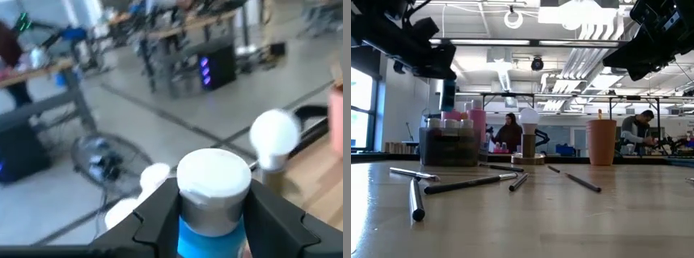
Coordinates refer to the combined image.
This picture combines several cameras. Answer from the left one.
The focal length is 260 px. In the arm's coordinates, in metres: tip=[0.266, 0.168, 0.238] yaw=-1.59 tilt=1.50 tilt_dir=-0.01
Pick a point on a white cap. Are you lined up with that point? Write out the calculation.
White cap: at (210, 182)
Going straight down, the gripper lands at: (210, 193)
Offset right in the picture ≈ 0.000 m
Offset up in the picture ≈ -0.015 m (as if seen from straight overhead; perspective puts the point's pixel above the landing spot)
Picture right, in the arm's axes = (cos(yaw), sin(yaw)) = (cos(-1.59), sin(-1.59)) = (-0.019, -1.000)
Picture up, in the arm's axes = (-sin(yaw), cos(yaw)) = (1.000, -0.019)
Move = offset right · picture right + offset up · picture up = 0.000 · (-0.019, -1.000) + (-0.015) · (1.000, -0.019) = (-0.015, 0.000) m
Target = tip + move = (0.266, 0.168) + (-0.015, 0.000) = (0.251, 0.168) m
Length of the move = √((-0.015)² + 0.000²) = 0.015 m
Lined up (within 0.02 m)? 0.015 < 0.02, so yes
